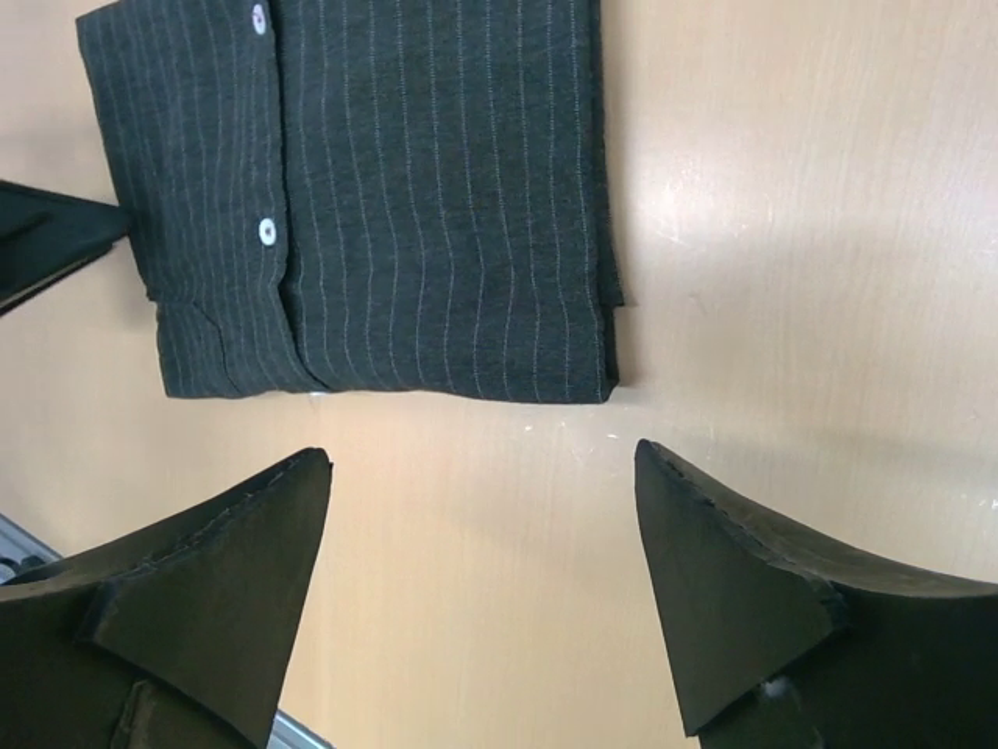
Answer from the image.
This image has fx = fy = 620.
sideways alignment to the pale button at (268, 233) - left by 3.8 in
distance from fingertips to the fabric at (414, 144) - 5.5 in
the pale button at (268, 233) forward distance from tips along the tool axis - 5.5 in
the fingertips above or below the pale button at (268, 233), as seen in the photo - below
